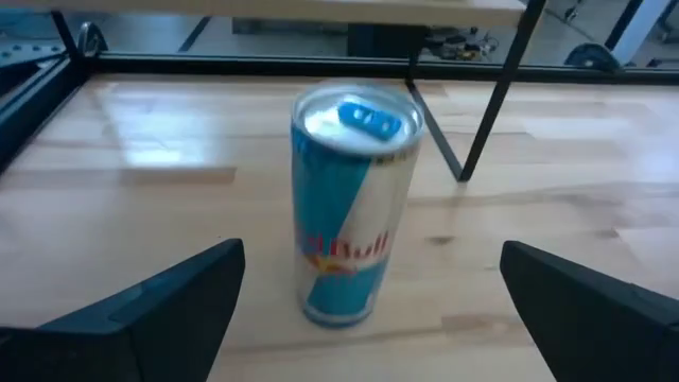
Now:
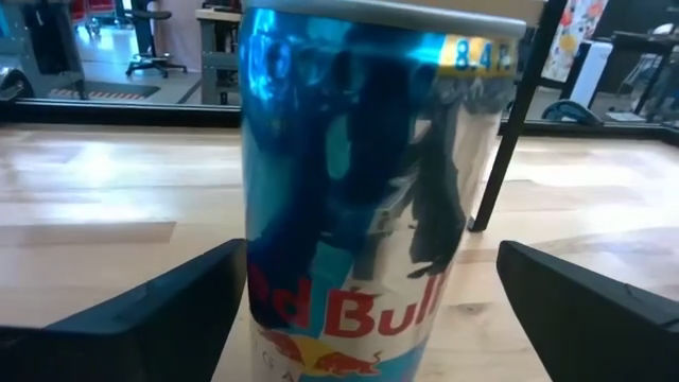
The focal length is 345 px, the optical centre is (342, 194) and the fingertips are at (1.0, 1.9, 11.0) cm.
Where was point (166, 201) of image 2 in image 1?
[226, 149]
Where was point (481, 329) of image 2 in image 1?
[446, 254]
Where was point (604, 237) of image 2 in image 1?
[571, 189]
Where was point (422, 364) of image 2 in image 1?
[387, 273]
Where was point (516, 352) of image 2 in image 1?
[475, 270]
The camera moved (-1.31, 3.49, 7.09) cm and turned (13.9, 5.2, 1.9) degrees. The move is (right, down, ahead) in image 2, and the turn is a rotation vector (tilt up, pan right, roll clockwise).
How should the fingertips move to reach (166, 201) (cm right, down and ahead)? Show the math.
Same point in image 1: (226, 149)
Lens distortion: small
Corrected for the turn = (226, 149) rotated by (-13.9, -5.2, -1.9) degrees = (190, 238)
Shift in y = 238 - 201 = 37 px
Pixels from centre = 238 - 194 = 44 px
Depth = (focal length * move down - pixels from centre * move ahead) / shift = (345 * 3.49 - 44 * 7.09) / 37 = (1204.05 - 311.96) / 37 = 892.09 / 37 = 24.1 cm
Right of the camera: about -12.5 cm
Down from the camera: about 0.5 cm
Offset = (right, down, depth) - fingertips = (-12.5, 0.5, 24.1) - (1.0, 1.9, 11.0) = (-13.5, -1.4, 13.1) cm
Between the fingers? no
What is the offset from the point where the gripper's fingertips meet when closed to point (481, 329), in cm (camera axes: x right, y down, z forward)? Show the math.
Same point in image 1: (446, 254)
Lens distortion: small
Corrected for the turn = (446, 254) rotated by (-13.9, -5.2, -1.9) degrees = (422, 340)
Shift in x = 422 - 481 = -59 px
Pixels from centre = 422 - 342 = 80 px
Depth = (focal length * move right - pixels from centre * move ahead) / shift = (345 * (-1.31) - 80 * 7.09) / (-59) = (-451.95 - 567.2) / (-59) = -1019.15 / (-59) = 17.3 cm
Right of the camera = (x - centre x) * depth / focal length = (481 - 342) * 17.3 / 345 = 7.0 cm
Down from the camera = (y - centre y) * depth / focal length = (329 - 194) * 17.3 / 345 = 6.8 cm
Offset = (right, down, depth) - fingertips = (7.0, 6.8, 17.3) - (1.0, 1.9, 11.0) = (6.0, 4.9, 6.3) cm
Between the fingers? no
